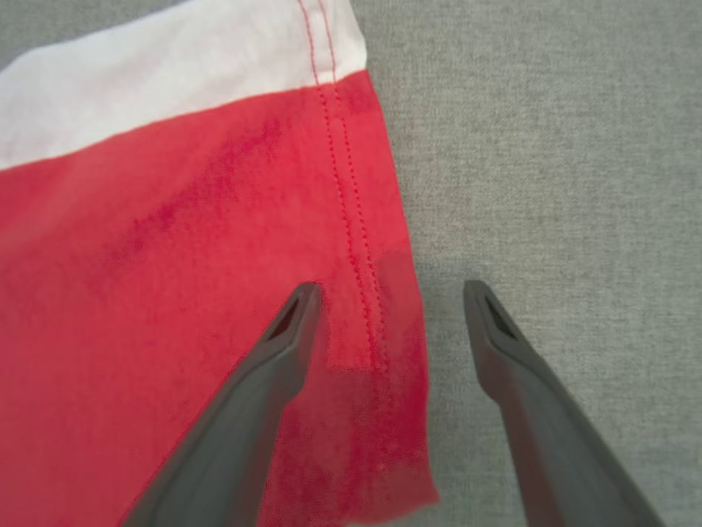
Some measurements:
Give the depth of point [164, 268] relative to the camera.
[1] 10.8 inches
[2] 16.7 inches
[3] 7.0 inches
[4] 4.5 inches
4
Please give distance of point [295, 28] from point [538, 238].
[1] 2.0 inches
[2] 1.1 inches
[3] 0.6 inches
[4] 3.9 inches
4
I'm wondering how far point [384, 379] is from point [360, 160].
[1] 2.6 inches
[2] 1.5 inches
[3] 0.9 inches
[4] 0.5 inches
1
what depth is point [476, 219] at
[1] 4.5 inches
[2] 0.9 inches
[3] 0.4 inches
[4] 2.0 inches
1
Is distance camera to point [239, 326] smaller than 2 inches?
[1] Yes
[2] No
2
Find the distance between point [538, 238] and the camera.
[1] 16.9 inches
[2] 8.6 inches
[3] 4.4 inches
3
